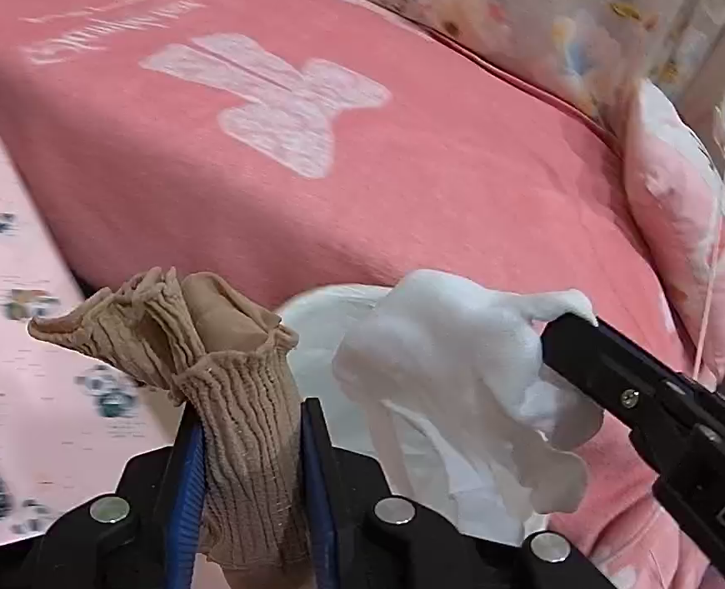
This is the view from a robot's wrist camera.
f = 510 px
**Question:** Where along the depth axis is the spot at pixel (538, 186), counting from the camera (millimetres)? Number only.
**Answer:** 612

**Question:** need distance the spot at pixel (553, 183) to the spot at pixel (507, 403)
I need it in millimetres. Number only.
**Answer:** 549

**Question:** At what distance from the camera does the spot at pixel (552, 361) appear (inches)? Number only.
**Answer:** 5.9

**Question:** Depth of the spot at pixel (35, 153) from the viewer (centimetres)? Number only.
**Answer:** 42.1

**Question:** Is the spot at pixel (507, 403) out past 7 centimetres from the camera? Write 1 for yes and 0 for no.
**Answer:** 1

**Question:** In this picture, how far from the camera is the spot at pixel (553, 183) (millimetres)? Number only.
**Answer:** 637

